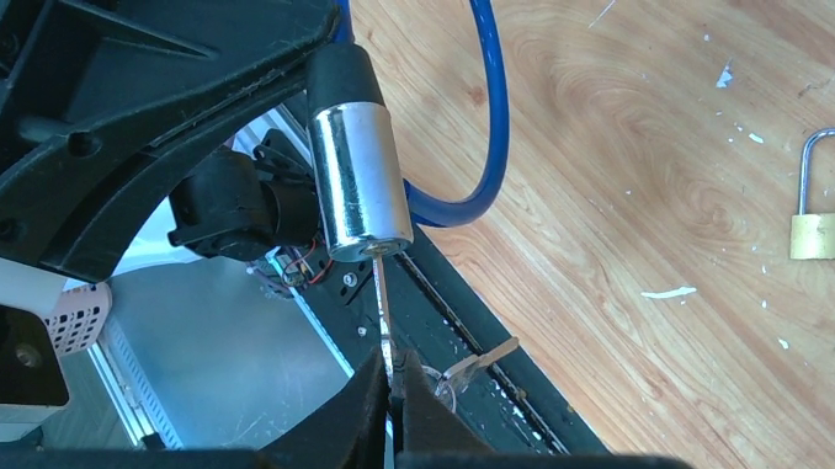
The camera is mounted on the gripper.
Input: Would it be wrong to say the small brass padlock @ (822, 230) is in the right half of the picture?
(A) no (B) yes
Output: A
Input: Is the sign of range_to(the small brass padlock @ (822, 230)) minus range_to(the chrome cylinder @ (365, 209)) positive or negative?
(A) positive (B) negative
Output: A
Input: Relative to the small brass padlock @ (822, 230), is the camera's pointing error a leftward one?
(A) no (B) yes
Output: B
